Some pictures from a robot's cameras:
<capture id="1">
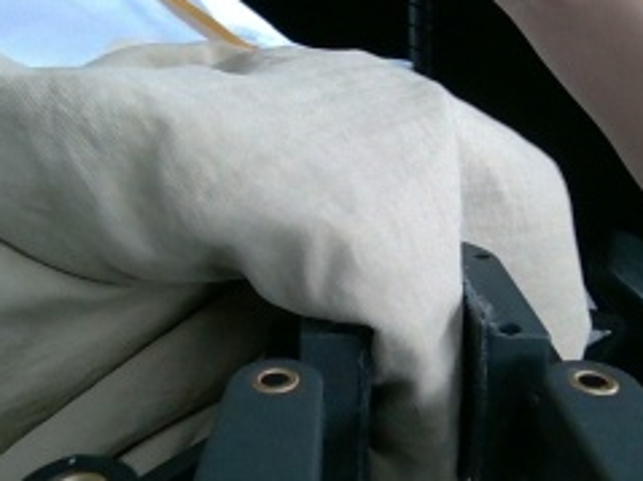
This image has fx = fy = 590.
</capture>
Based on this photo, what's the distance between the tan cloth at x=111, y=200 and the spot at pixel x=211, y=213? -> About 1.4 centimeters, straight-line.
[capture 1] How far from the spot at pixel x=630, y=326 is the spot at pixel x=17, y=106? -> Around 40.8 centimeters, point to point.
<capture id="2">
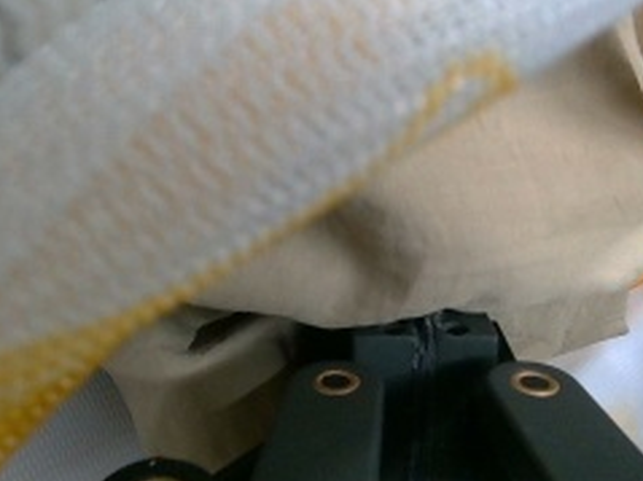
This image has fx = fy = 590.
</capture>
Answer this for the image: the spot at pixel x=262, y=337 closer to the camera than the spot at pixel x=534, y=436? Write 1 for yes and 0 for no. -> 0
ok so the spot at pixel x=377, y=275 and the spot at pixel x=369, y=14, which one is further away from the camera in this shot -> The spot at pixel x=377, y=275 is the farther one.
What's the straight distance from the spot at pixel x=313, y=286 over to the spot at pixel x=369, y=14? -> Around 4.2 centimeters.
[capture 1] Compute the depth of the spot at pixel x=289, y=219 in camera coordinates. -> It's 8.4 centimeters away.
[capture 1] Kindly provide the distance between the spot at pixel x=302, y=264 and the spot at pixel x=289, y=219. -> Close to 0.7 centimeters.
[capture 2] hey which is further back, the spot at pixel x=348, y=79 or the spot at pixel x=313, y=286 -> The more distant is the spot at pixel x=313, y=286.
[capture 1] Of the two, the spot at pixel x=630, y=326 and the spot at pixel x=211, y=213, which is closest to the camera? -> It looks like the spot at pixel x=211, y=213 is nearer.
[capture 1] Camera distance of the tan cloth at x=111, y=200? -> Close to 8.5 centimeters.
